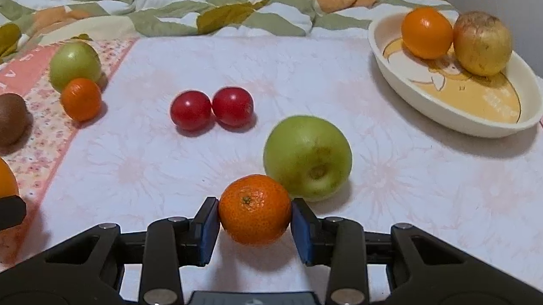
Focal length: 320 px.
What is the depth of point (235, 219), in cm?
12.8
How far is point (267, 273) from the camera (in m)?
0.163
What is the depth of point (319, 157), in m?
0.169
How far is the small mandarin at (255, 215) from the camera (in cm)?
14.0
